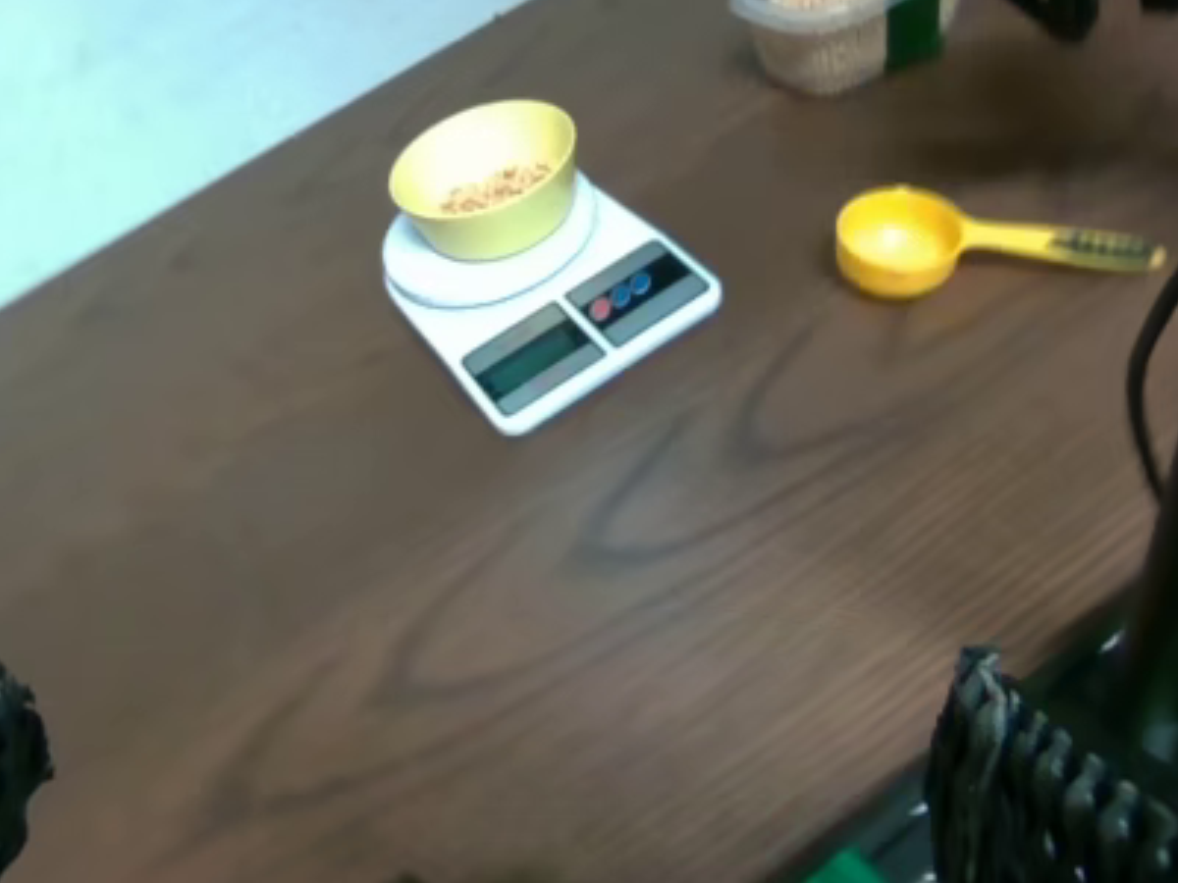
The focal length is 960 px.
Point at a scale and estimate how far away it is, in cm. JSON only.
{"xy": [537, 322], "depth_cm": 56.1}
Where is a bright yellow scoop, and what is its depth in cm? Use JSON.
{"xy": [905, 233], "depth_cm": 52.2}
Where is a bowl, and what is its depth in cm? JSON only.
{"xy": [505, 133], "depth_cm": 62.3}
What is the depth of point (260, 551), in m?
0.532
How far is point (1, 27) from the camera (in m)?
0.726
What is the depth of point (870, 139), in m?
0.615
